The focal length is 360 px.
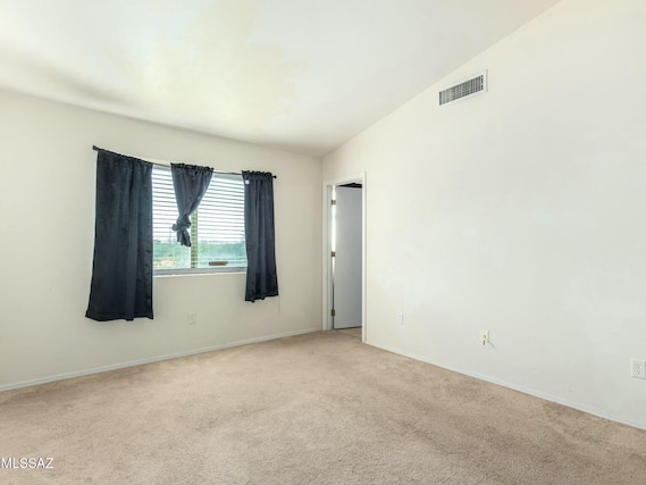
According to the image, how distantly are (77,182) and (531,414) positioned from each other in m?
4.22

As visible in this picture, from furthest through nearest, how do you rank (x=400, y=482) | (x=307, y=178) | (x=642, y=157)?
(x=307, y=178) > (x=642, y=157) > (x=400, y=482)

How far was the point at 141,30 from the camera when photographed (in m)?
2.35

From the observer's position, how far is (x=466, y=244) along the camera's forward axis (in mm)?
3413

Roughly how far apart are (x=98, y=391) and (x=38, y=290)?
40.8 inches

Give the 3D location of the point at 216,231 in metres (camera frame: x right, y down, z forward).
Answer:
(-1.27, -0.13, 4.24)

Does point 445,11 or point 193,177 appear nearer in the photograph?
point 445,11

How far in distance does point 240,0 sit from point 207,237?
2.56 meters

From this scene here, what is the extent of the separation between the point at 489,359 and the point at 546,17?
2861 millimetres

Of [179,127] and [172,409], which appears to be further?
[179,127]

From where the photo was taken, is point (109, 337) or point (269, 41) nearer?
point (269, 41)

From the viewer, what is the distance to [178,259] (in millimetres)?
3946

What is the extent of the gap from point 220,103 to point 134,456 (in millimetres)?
2880

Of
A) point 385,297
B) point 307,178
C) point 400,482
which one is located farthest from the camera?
point 307,178

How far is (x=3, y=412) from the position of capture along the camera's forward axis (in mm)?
2557

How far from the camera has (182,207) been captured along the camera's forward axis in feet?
12.7

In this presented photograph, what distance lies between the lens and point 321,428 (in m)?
2.37

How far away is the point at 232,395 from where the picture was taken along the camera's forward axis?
9.44ft

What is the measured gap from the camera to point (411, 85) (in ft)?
11.9

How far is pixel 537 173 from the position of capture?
9.60 ft

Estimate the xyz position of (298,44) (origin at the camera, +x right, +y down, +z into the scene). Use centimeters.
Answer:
(-19, -151, 274)

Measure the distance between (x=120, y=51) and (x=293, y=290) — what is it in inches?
127

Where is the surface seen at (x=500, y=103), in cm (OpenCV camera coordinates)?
(155, -121, 316)
